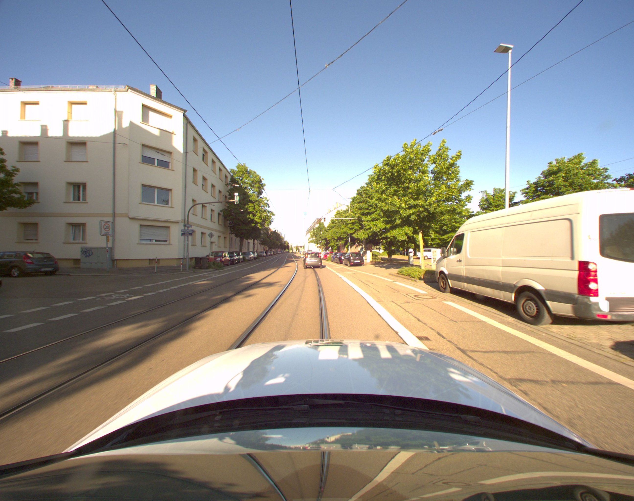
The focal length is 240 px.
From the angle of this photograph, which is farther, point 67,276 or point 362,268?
point 362,268

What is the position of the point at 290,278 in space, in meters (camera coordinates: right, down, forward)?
(-1.73, 1.62, 13.11)

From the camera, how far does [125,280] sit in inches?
461

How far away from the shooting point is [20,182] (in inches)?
733

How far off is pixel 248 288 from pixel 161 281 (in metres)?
5.13

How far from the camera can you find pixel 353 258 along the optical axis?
24.5 meters

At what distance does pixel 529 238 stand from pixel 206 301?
27.5 feet

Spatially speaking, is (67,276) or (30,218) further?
(30,218)

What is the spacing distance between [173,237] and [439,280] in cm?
2110

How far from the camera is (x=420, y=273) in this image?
12422mm

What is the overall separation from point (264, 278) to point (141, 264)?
1293 cm

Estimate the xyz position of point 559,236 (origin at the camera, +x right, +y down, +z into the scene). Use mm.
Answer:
(4464, -224, 4447)

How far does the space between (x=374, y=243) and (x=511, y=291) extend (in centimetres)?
3088

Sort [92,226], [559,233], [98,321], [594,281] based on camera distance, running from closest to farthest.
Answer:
[594,281] → [559,233] → [98,321] → [92,226]

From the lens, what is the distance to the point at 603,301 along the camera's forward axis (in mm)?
3938

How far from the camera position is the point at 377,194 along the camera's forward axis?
44.1 feet

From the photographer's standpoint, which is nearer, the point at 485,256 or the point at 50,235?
the point at 485,256

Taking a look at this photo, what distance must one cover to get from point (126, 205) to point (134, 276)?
25.9 feet

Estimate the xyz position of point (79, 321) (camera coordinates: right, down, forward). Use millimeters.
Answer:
(-5150, 1511, 5048)

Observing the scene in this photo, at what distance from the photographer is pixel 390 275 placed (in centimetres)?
1481

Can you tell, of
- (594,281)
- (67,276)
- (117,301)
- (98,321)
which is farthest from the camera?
(67,276)

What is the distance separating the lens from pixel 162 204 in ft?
76.2

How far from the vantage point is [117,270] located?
662 inches
